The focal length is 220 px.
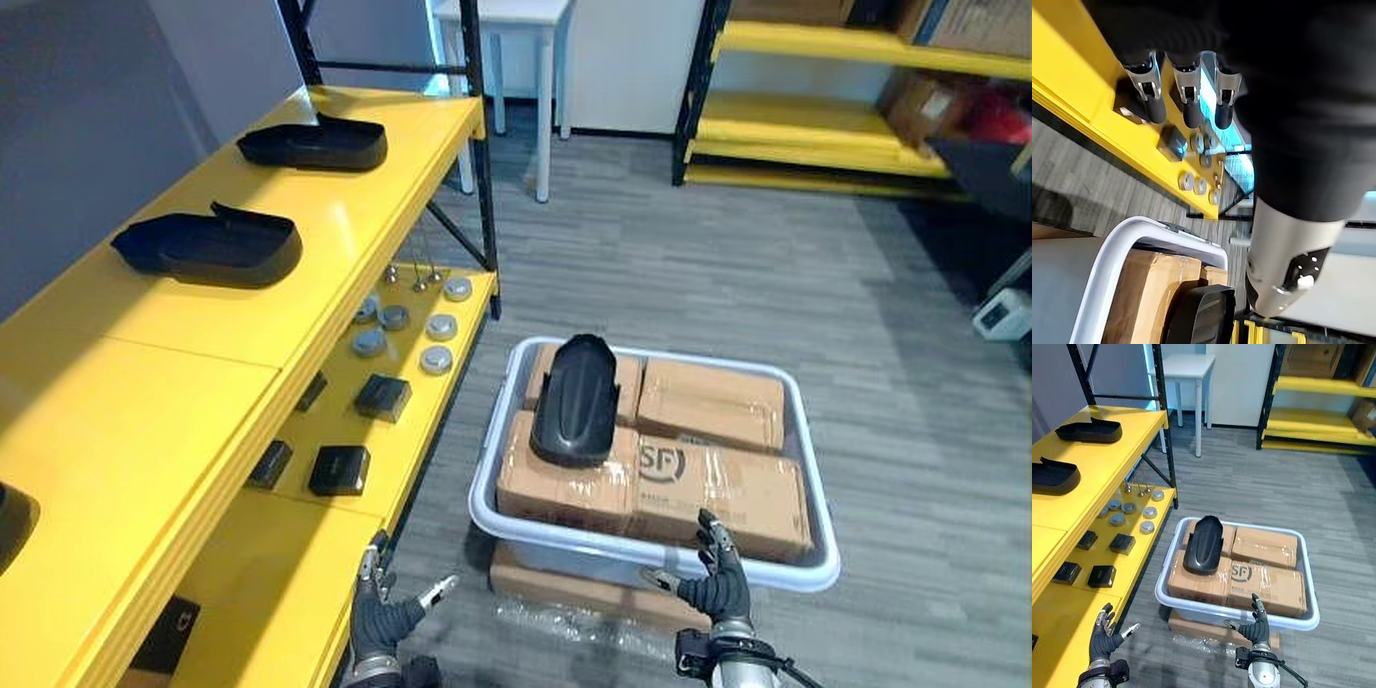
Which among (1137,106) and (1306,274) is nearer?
(1306,274)

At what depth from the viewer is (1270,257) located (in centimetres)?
8.9

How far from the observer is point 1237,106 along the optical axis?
0.072 metres

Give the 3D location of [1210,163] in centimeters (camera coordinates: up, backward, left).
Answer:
(4.0, -105.4, -3.5)

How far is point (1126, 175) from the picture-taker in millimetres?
901

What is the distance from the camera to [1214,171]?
1.083 m

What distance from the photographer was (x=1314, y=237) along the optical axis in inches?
2.86

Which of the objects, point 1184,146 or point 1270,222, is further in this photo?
point 1184,146

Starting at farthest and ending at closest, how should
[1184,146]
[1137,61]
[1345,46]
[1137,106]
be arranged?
1. [1184,146]
2. [1137,106]
3. [1137,61]
4. [1345,46]

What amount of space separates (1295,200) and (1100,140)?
21.86 inches

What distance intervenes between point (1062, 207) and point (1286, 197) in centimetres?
76.5

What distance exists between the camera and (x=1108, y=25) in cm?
8.0

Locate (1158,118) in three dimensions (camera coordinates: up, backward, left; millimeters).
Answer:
(41, -170, 34)

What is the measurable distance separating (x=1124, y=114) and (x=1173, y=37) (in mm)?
562

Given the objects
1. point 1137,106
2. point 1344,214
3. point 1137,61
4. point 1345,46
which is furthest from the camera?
point 1137,106

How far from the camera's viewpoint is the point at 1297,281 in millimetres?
94

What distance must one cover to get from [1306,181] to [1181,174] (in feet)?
2.587

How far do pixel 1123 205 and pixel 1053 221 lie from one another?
0.846 feet

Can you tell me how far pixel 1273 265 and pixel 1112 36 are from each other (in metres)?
0.111

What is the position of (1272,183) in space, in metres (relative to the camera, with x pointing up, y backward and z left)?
(-0.004, -0.071, -0.023)

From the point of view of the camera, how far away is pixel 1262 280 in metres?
0.102

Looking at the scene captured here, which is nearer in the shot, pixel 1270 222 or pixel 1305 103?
pixel 1305 103

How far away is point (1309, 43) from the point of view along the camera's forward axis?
0.153ft
